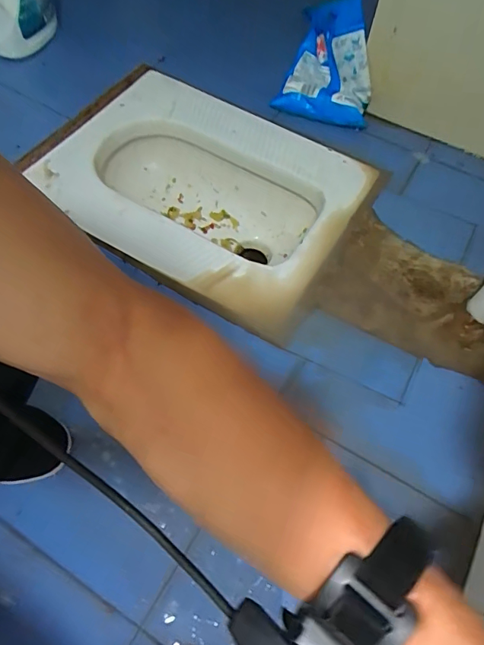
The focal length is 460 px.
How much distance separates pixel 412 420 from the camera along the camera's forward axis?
64.3 cm

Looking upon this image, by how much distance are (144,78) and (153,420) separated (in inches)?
37.91

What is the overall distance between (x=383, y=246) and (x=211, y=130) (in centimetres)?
43.1

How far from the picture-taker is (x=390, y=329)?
2.311 feet

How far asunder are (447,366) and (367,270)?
20.2cm

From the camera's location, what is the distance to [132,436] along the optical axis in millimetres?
248

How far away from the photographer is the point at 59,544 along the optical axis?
545mm

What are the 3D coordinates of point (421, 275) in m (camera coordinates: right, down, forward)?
(0.299, -0.078, 0.758)

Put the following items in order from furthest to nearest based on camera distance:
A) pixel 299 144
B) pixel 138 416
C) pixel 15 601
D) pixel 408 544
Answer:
pixel 299 144 → pixel 15 601 → pixel 138 416 → pixel 408 544

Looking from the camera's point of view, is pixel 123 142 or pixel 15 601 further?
pixel 123 142

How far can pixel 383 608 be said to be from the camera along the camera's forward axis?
0.600 ft

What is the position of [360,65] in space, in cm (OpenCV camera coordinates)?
(23.8, -51.8, 91.9)

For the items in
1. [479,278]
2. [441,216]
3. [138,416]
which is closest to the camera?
[138,416]

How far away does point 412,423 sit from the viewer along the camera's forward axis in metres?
0.64

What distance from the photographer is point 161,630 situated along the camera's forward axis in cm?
50.3

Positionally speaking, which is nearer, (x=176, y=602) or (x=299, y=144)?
(x=176, y=602)

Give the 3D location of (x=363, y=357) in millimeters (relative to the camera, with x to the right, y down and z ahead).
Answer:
(181, 52, 682)

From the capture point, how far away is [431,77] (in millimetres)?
1027

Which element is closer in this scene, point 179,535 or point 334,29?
point 179,535

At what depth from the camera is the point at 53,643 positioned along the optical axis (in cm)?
49.3

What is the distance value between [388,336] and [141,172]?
63.9 centimetres

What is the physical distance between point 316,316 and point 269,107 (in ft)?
1.74

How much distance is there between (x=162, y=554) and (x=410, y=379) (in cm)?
40.5
